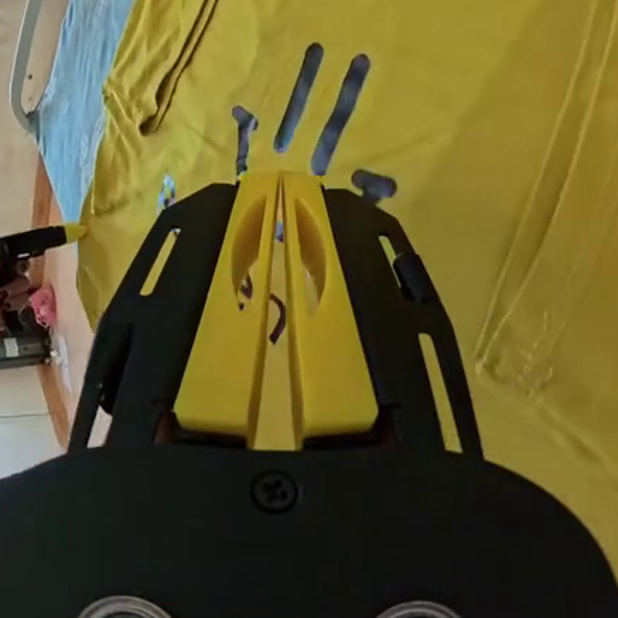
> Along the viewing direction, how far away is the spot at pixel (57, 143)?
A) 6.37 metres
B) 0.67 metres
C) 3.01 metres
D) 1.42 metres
B
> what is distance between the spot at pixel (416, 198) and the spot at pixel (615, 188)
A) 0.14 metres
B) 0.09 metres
B
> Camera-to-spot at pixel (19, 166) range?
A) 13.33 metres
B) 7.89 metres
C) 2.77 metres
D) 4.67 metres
C
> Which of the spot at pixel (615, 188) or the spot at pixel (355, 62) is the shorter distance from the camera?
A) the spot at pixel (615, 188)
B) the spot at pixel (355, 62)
A
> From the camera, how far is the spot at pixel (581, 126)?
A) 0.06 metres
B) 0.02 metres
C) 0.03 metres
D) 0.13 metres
D
